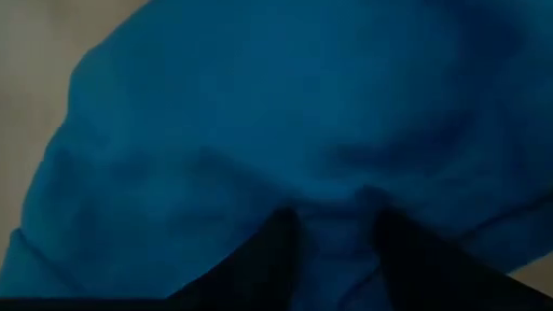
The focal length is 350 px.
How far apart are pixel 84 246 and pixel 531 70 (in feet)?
0.55

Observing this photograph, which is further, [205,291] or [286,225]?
[286,225]

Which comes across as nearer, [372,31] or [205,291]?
[205,291]

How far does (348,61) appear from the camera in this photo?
0.394ft

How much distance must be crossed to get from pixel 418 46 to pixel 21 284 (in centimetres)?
17.3

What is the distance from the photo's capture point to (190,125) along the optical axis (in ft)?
0.44

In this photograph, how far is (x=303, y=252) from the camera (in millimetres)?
113

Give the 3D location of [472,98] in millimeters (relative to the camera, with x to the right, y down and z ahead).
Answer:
(62, -18, 107)

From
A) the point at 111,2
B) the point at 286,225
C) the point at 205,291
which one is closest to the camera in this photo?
the point at 205,291

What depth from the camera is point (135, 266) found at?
13.0 centimetres

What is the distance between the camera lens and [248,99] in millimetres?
128

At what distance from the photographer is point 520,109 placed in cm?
10.1

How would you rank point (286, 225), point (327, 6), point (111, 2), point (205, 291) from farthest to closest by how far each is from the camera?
1. point (111, 2)
2. point (327, 6)
3. point (286, 225)
4. point (205, 291)

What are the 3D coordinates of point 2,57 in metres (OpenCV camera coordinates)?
(-0.139, -0.050, 0.190)

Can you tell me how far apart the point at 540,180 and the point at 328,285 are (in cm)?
7.1

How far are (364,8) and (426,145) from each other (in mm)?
53

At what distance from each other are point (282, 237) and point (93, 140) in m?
0.10

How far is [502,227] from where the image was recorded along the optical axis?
98 mm

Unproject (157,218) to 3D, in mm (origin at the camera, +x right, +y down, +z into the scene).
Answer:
(-43, 23, 131)

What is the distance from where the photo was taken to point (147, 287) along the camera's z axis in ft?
0.42

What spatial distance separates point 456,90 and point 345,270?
2.67 inches

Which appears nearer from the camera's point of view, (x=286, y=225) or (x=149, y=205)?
(x=286, y=225)

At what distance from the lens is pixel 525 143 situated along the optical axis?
0.10 metres
